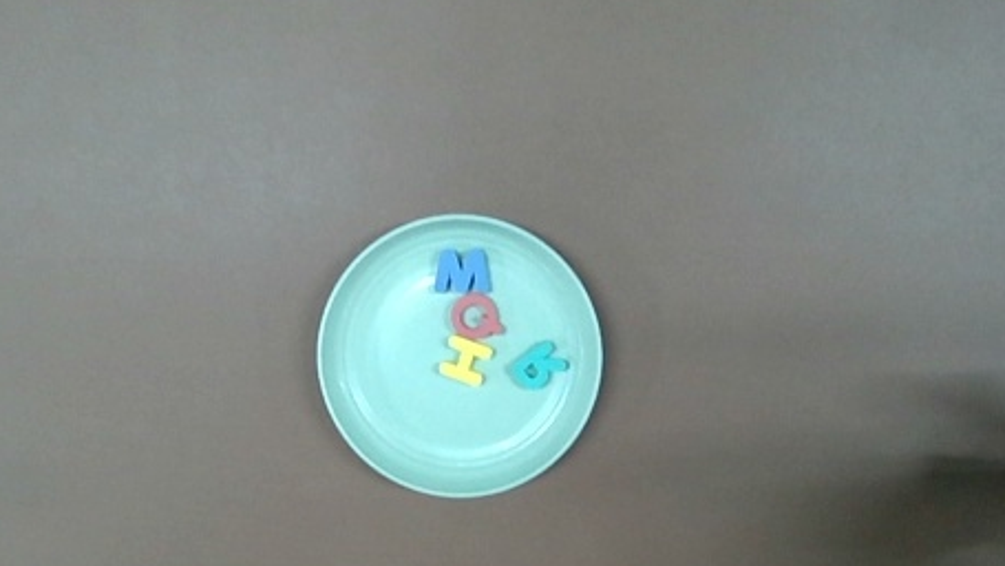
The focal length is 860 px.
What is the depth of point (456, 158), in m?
0.598
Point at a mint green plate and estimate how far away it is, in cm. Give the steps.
Location: (447, 438)
Edges: (319, 355), (601, 355)
Apparent size = 601 - 319 = 282 px
Real size: about 19.9 cm
Distance = focal length * real size / apparent size = 860 * 19.9 / 282 = 60.7 cm
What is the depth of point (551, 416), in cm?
62.1
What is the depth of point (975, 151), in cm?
57.8
